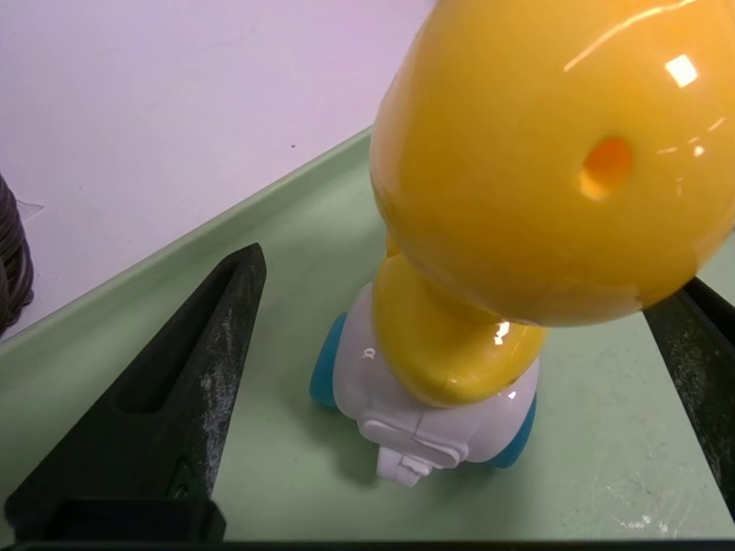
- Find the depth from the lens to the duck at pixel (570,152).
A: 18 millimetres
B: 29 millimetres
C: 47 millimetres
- C
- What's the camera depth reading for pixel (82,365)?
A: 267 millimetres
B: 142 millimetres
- B
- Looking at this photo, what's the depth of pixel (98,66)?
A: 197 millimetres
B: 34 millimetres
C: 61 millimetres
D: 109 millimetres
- A
